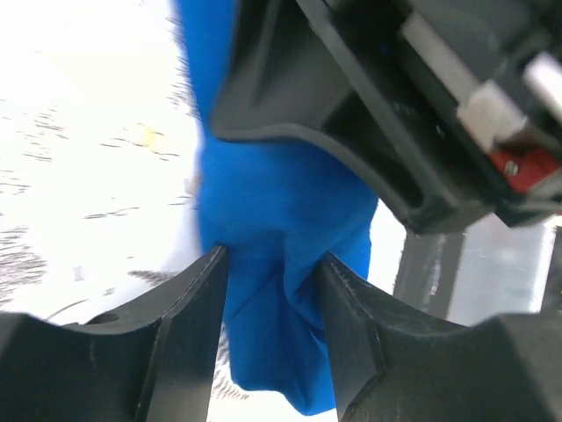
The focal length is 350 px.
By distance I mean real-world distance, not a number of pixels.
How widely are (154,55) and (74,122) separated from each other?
0.141 feet

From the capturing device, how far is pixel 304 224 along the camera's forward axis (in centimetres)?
13.9

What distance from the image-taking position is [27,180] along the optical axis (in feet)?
0.39

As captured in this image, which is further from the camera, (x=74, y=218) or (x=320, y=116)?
(x=74, y=218)

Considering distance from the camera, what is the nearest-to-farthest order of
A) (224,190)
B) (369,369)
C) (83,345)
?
(83,345) < (369,369) < (224,190)

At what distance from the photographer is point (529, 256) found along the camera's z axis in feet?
1.90

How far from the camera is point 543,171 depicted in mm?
61

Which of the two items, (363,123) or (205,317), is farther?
(205,317)

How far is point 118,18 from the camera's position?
132 mm

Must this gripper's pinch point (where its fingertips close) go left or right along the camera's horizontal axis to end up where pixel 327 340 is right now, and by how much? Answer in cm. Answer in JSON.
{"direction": "right", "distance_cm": 1.9}

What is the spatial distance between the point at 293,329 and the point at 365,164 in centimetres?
10.5

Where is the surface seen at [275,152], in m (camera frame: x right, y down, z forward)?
(0.001, -0.025, 0.141)

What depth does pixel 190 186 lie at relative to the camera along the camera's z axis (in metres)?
0.16

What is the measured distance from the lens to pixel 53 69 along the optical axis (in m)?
0.12

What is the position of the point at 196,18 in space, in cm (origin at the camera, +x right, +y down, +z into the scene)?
(-3.4, -8.5, 14.9)

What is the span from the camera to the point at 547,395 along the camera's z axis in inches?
1.15

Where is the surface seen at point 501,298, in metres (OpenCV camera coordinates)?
(0.336, 0.124, 0.502)

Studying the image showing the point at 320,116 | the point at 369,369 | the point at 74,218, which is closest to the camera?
the point at 369,369

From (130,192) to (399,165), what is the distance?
0.11m

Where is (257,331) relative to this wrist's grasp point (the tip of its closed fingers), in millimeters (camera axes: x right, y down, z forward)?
(-6, 36, 9)

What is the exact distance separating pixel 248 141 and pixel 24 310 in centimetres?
10.2

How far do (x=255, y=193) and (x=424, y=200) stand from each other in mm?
92

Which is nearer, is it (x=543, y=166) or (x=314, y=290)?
(x=543, y=166)

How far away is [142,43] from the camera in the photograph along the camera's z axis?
0.14 metres

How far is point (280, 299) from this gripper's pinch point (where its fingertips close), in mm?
22

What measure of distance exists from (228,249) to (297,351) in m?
0.06

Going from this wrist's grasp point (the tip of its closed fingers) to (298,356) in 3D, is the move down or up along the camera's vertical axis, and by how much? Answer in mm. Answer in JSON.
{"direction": "down", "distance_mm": 45}
